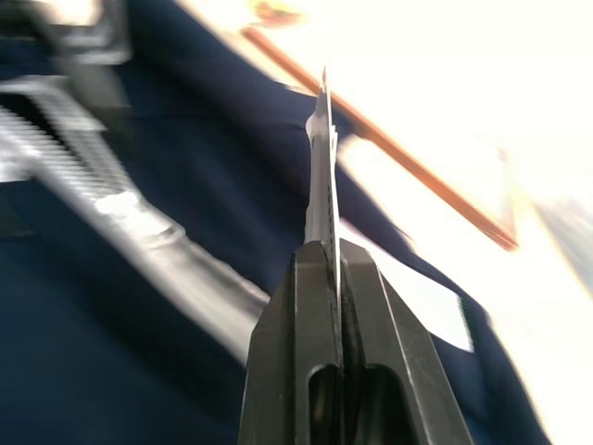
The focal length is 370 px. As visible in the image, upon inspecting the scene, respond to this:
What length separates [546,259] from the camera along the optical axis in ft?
1.404

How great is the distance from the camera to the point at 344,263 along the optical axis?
0.075 meters

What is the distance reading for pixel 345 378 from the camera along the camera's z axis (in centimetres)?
6.4

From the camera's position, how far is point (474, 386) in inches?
7.69

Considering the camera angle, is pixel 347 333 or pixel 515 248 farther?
pixel 515 248

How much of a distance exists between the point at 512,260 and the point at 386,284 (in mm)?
378

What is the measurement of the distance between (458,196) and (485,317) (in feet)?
0.666

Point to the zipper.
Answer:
[321,167]

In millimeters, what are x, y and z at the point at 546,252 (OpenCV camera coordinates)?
(310, 37, 442)

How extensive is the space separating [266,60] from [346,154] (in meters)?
0.145

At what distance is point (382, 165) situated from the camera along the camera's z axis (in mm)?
383

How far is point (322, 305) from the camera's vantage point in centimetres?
6.6

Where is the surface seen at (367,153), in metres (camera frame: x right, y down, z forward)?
(0.079, -0.073, 0.386)

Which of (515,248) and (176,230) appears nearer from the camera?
(176,230)

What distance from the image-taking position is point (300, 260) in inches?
3.02

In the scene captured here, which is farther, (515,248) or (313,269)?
(515,248)

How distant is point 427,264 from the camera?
21.5 cm

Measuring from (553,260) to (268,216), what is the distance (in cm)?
41.3
